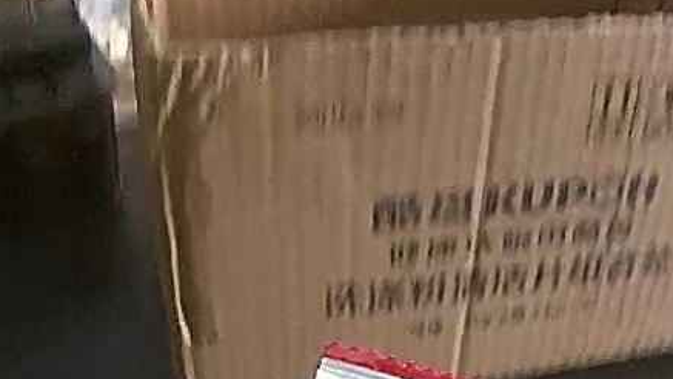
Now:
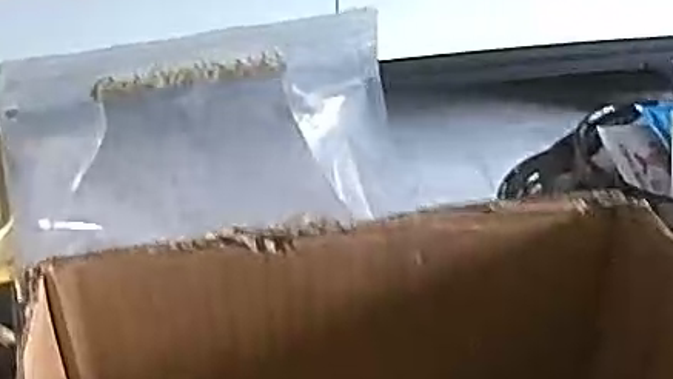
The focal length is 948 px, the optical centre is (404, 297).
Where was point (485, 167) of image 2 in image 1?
hidden
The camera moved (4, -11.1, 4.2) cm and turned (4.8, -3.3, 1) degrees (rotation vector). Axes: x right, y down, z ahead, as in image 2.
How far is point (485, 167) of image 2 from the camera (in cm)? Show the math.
In image 1: hidden, so can't triangulate
Depth by eye ≈ 152.1 cm
